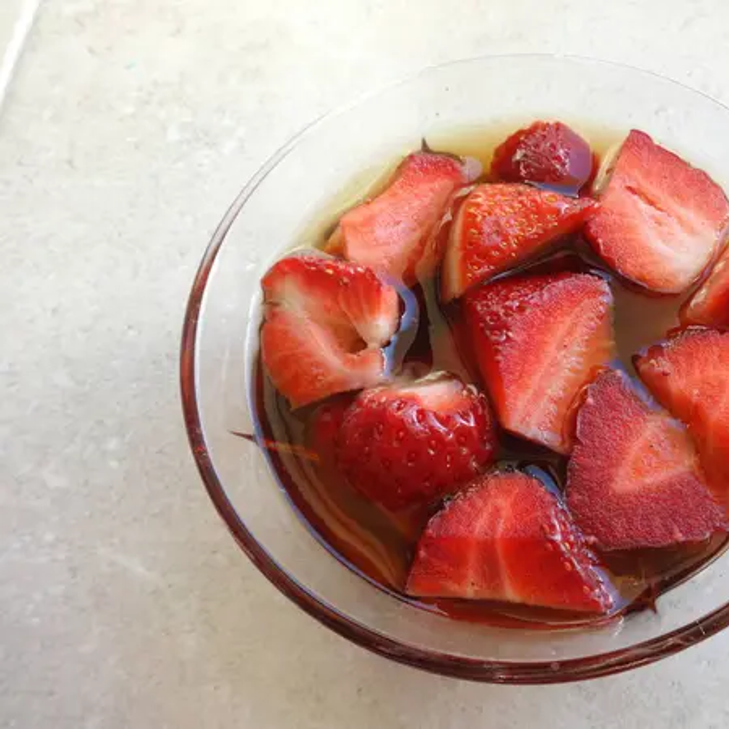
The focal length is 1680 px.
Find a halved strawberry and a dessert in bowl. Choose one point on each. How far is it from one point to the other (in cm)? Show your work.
Halved strawberry: pixel (507, 549), depth ~ 28.4 cm
Dessert in bowl: pixel (528, 368), depth ~ 29.4 cm
Gap in the image plane ~ 3.1 cm
Depth gap = 29.4 - 28.4 = 1.0 cm
Total distance = sqrt(gap in the image plane**2 + depth gap**2) = sqrt(3.1**2 + 1.0**2) = 3.3 cm
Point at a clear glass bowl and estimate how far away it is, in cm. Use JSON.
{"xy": [468, 114], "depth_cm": 33.2}
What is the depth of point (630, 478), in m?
0.289
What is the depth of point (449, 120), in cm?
33.1
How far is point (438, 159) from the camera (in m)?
0.319
